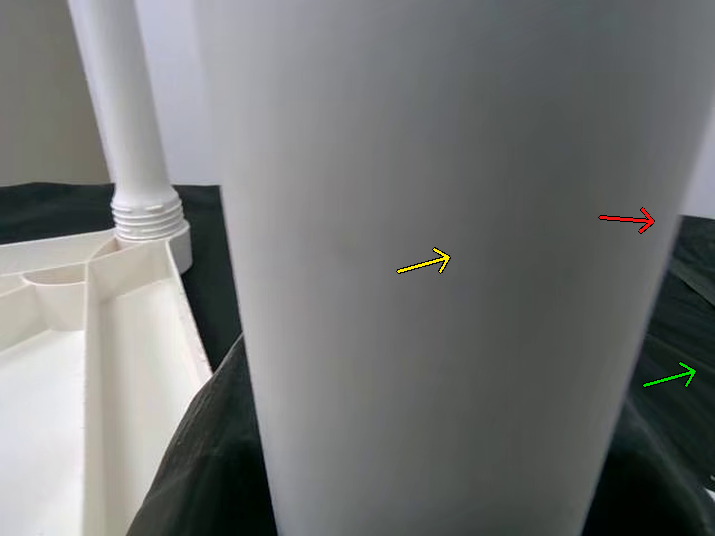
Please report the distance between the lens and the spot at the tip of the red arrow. 0.051 m
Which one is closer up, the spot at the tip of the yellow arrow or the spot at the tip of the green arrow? The spot at the tip of the yellow arrow
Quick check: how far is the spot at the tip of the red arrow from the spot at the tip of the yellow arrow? 0.026 m
